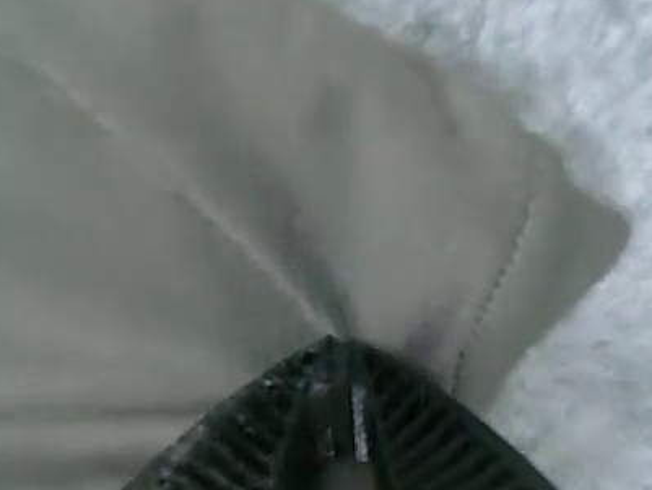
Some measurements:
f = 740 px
[INFO] the point at (321, 328) depth (from camera): 5.0 inches
[INFO] the point at (360, 118) camera range: 4.5 inches
[INFO] estimated 3D distance, the point at (135, 461) to the point at (405, 393): 2.0 inches
[INFO] the point at (113, 90) depth from viewpoint: 4.5 inches
[INFO] the point at (106, 215) distance from the point at (360, 118): 1.7 inches
